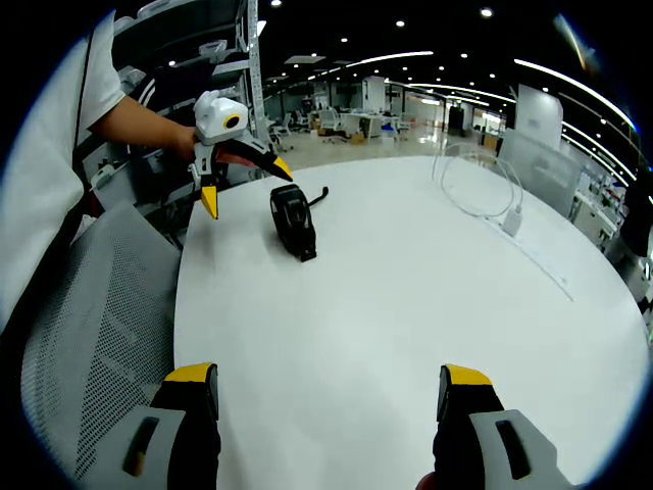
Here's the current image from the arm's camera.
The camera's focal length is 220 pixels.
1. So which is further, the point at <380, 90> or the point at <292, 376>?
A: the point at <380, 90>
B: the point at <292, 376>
A
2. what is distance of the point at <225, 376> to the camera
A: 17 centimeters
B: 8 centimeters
A
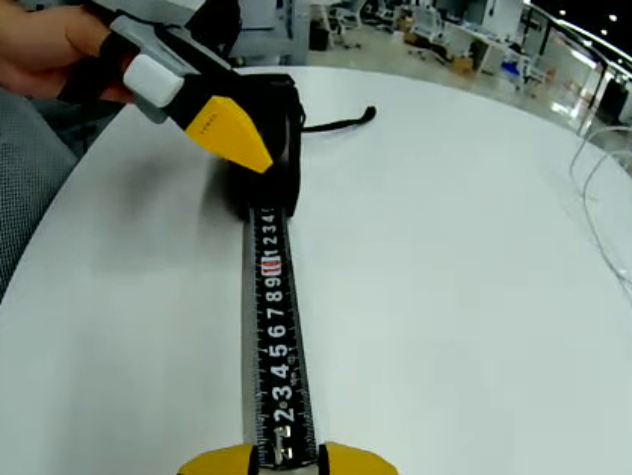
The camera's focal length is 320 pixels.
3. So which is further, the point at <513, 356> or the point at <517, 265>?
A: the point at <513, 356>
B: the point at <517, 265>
B
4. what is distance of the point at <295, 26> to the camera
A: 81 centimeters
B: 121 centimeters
A
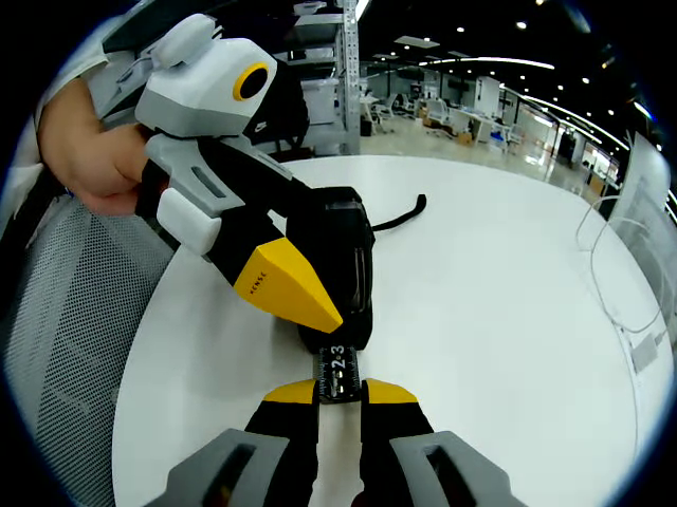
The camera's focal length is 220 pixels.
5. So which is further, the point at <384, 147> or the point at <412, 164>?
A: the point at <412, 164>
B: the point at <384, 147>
B
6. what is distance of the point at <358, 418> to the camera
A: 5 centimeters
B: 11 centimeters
B
